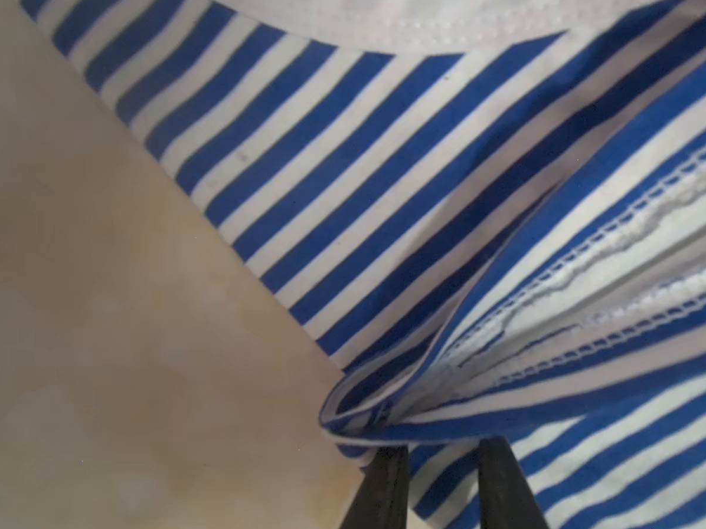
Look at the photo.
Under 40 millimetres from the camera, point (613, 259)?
no
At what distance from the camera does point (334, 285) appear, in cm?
10.3 centimetres
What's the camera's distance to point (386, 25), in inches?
3.2 inches
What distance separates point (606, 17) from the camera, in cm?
6.6 centimetres
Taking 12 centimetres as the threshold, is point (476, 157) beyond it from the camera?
no
